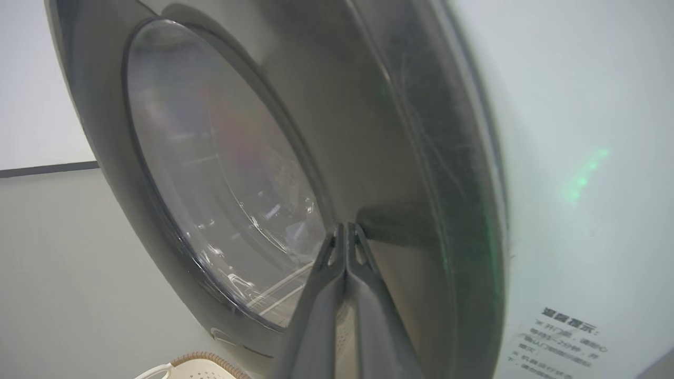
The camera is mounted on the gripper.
What's the depth of pixel (x=55, y=357) in this frame?

about 49.4 cm

Camera distance of pixel (x=89, y=311)?

about 58.6 cm

Estimate the distance from the camera to pixel (x=106, y=335).

about 55.7 cm

Need depth of pixel (x=83, y=328) from the camera.

about 56.0 cm

How far apart are pixel (x=55, y=357) and pixel (x=83, y=328) in real space, point to point?

about 7.3 cm

Taking depth into account, what's the distance between pixel (x=89, y=311) and pixel (x=106, y=335)?

about 8.4 cm

